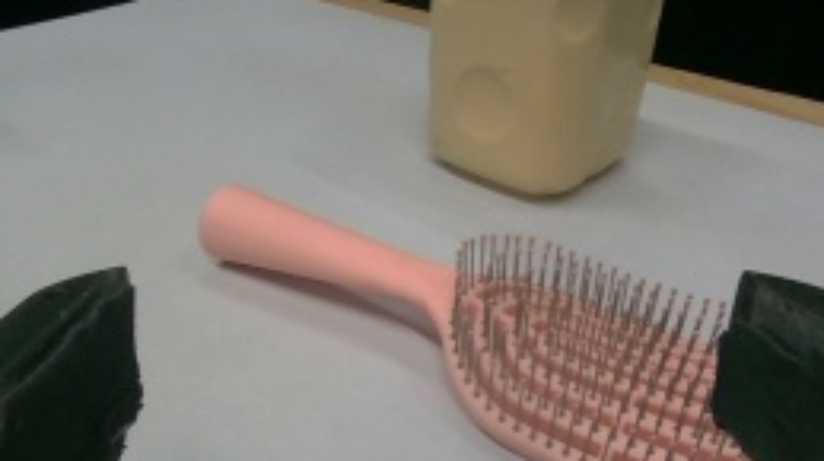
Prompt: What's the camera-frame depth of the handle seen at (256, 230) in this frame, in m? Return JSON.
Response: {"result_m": 0.252}

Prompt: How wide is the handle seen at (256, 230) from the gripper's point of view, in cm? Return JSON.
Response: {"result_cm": 2.0}

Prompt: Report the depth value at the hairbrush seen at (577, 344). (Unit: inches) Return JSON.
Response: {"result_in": 7.9}

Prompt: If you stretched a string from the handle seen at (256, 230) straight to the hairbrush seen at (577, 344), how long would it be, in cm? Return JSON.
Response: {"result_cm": 11.8}

